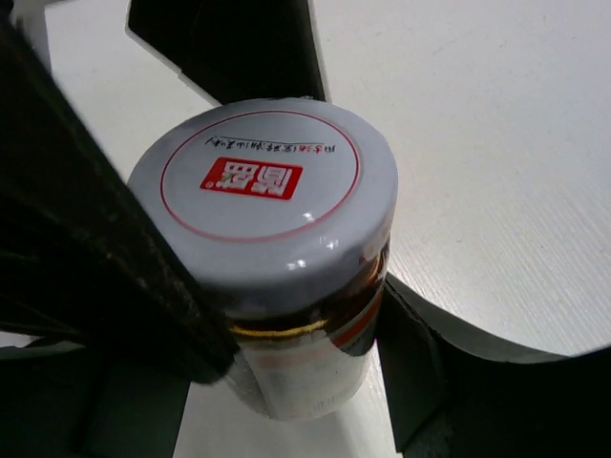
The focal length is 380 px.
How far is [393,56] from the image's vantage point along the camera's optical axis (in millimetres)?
371

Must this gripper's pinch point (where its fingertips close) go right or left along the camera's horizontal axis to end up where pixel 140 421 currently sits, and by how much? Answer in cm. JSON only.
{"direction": "left", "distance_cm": 3.2}

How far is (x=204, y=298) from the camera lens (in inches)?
2.85

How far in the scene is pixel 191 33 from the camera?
0.368ft

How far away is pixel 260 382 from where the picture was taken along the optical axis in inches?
4.26

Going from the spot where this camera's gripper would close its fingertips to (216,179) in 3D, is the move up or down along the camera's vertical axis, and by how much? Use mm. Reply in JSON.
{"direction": "up", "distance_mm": 29}

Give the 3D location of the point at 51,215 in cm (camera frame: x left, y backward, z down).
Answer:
(3.0, -4.3, -0.2)

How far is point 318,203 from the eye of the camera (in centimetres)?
7.9

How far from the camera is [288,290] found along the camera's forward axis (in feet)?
0.24

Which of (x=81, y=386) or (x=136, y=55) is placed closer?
(x=81, y=386)

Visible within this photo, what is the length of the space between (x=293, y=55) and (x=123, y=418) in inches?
3.93

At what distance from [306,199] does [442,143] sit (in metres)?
0.28

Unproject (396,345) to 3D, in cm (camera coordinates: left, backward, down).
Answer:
(-2.6, -10.5, 3.1)

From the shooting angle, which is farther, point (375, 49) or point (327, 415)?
point (375, 49)

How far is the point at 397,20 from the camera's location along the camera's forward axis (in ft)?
1.29

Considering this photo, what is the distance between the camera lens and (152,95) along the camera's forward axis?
1.268 feet

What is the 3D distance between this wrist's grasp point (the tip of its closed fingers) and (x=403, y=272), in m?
0.15

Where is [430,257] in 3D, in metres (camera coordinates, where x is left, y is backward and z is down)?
(-0.093, -0.279, 0.017)

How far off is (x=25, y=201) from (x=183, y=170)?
0.05 m

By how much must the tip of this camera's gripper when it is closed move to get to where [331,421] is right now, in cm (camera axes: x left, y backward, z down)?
(-2.3, -8.9, 10.3)

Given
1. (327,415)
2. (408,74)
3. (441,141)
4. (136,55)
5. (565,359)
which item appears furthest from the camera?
(136,55)

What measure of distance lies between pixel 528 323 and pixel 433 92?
21.8 cm

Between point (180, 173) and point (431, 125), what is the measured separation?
11.53 inches

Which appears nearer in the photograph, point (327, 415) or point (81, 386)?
point (81, 386)

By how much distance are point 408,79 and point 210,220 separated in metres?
0.34

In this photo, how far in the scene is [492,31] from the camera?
369 millimetres

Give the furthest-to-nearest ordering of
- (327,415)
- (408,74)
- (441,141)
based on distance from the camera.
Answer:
(408,74) > (441,141) > (327,415)
